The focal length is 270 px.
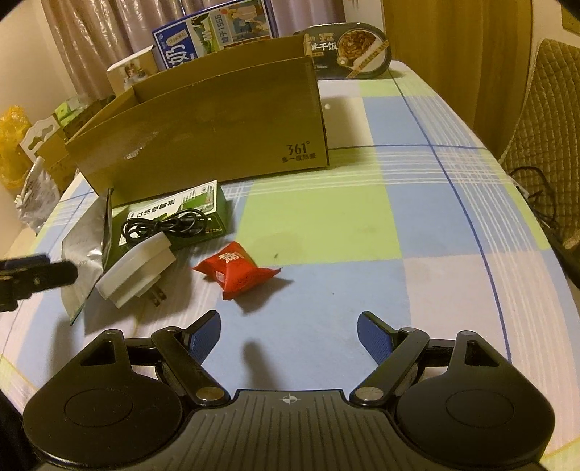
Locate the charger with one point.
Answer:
[136,270]

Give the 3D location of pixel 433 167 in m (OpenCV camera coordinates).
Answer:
(0.162, -0.094, 0.266)

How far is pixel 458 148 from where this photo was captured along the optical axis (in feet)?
0.926

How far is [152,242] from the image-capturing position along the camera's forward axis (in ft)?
0.619

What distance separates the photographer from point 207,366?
17.9 cm

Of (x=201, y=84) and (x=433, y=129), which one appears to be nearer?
(x=201, y=84)

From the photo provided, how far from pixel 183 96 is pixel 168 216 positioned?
0.121 m

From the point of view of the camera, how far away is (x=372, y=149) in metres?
0.305

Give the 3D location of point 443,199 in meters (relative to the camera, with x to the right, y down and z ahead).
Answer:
(0.153, -0.051, 0.235)

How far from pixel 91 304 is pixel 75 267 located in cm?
10.7

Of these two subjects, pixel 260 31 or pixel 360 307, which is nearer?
pixel 360 307

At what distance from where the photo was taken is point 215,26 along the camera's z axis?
0.431 meters

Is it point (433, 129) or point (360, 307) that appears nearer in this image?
point (360, 307)

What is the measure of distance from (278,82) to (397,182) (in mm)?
155

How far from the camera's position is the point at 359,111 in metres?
0.375

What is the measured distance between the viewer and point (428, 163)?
0.272 meters

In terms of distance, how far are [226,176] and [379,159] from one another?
0.179 meters

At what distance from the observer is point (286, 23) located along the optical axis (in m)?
1.055
